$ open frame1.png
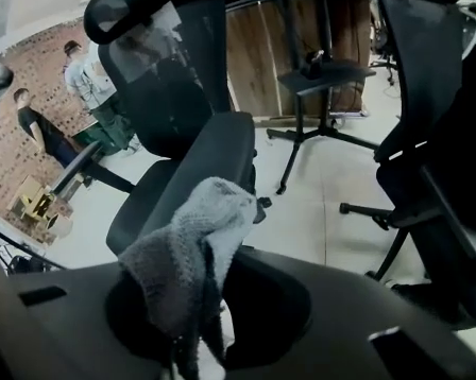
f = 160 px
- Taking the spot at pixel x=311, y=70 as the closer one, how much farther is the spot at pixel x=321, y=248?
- ~0.207 m.
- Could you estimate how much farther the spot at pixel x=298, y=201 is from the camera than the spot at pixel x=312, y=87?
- ~0.377 m.
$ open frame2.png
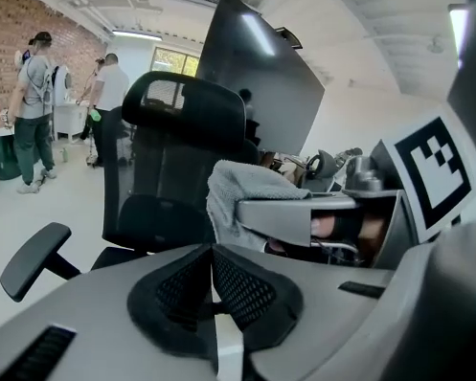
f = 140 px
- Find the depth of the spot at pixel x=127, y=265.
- ~0.063 m.
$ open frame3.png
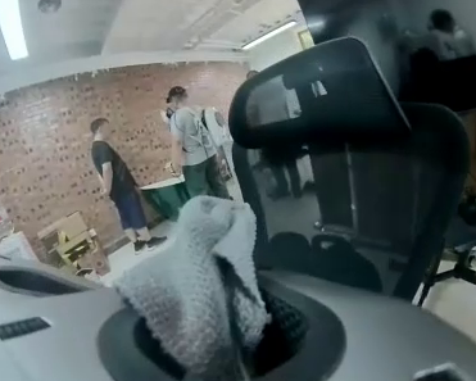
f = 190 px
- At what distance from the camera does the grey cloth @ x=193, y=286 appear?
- ~0.081 m.
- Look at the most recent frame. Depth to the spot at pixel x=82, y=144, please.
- ~2.121 m.
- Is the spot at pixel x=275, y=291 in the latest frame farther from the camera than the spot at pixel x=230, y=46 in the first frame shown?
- No.
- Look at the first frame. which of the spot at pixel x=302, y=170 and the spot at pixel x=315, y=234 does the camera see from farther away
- The spot at pixel x=302, y=170.
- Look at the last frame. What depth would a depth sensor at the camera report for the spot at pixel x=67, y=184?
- ~2.009 m.
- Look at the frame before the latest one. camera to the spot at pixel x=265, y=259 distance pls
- ~0.087 m.
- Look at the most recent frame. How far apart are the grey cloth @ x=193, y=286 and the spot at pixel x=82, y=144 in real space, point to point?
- ~2.983 m.
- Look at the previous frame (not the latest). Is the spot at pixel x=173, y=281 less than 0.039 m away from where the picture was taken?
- No.
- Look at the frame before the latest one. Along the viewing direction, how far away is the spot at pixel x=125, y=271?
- ~0.057 m.
